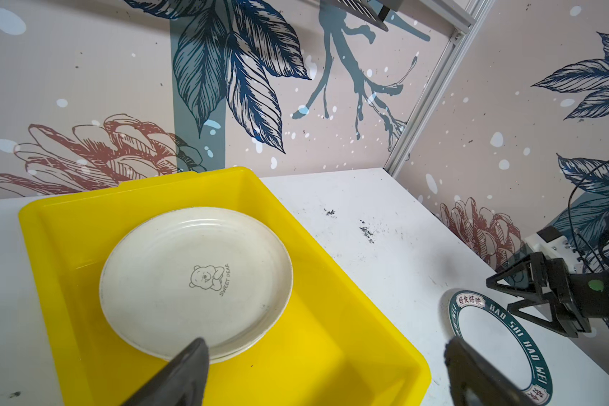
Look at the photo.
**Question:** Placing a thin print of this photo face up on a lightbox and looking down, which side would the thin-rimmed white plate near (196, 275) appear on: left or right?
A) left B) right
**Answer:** A

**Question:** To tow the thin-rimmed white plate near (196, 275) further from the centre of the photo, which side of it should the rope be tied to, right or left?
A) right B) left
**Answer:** B

